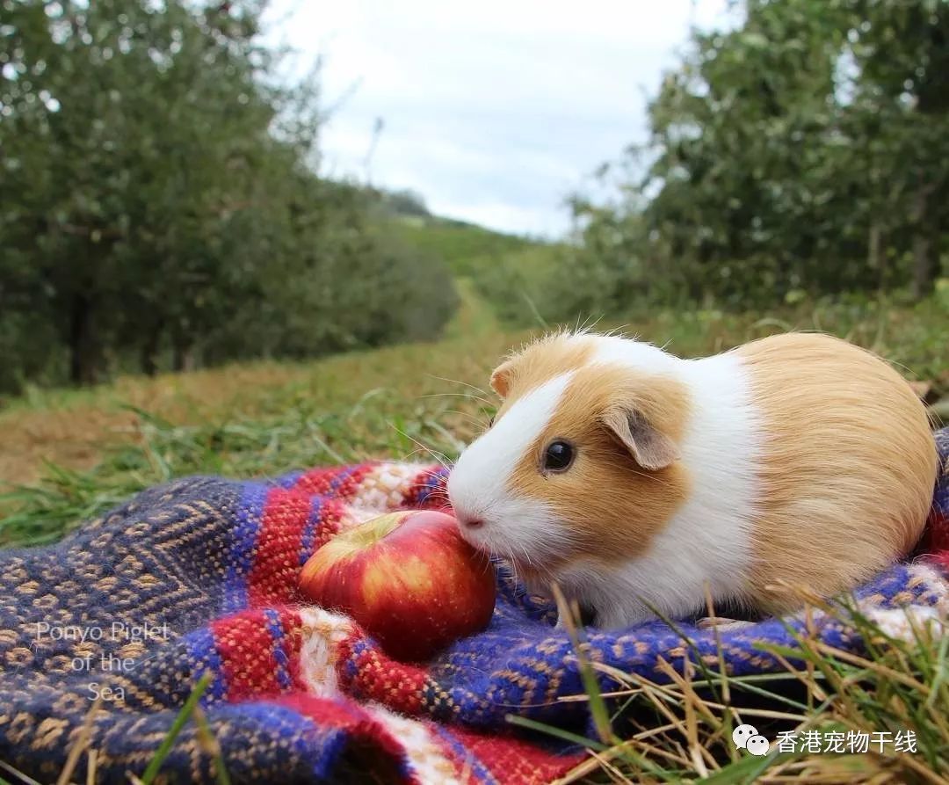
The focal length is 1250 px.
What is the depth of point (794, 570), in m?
0.48
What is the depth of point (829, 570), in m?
0.47
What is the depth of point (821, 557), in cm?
47.7
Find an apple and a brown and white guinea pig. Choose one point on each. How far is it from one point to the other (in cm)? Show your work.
Apple: at (404, 582), depth ≈ 47.8 cm
Brown and white guinea pig: at (695, 474), depth ≈ 49.3 cm
Difference across the image ≈ 12.0 cm
Depth difference = 49.3 - 47.8 = 1.5 cm
Straight-line distance = sqrt(difference across the image^2 + depth difference^2) = sqrt(12.0^2 + 1.5^2) = 12.1 cm
